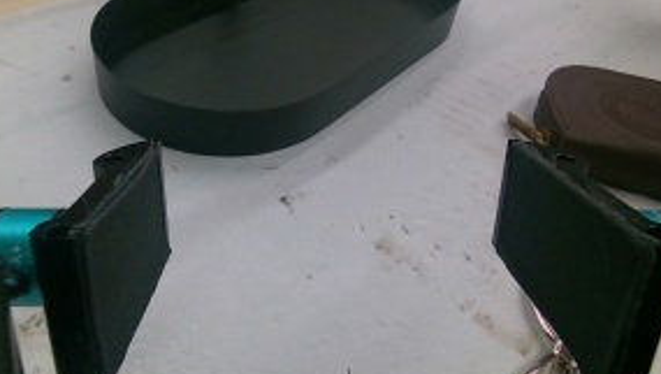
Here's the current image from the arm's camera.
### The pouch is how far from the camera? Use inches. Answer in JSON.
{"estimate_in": 11.1}

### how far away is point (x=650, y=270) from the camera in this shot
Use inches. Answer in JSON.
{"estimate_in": 2.8}

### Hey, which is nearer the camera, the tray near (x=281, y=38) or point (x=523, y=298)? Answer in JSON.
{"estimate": "point (x=523, y=298)"}

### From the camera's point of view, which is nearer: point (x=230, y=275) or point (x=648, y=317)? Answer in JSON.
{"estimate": "point (x=648, y=317)"}

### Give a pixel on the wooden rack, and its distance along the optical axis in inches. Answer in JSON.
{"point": null, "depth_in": null}

